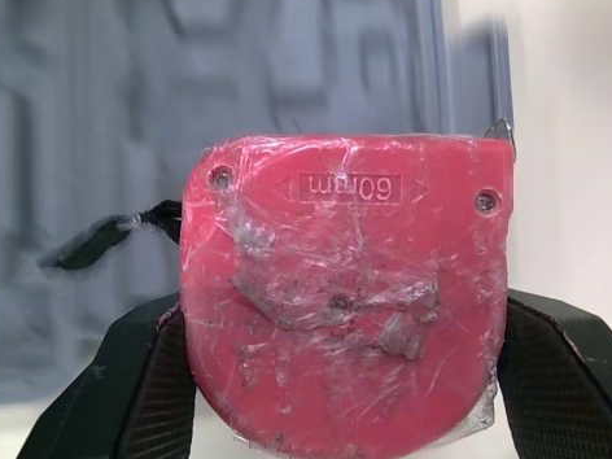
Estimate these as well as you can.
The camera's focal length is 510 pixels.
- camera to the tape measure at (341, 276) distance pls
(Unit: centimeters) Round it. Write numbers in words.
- eight centimetres
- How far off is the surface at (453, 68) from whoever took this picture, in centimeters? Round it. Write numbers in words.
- eighteen centimetres
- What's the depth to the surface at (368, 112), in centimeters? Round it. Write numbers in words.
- nineteen centimetres
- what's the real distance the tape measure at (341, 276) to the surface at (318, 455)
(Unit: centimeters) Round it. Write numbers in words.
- three centimetres
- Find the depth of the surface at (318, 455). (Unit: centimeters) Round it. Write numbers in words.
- eight centimetres
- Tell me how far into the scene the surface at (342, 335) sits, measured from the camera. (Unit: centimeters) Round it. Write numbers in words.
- eight centimetres
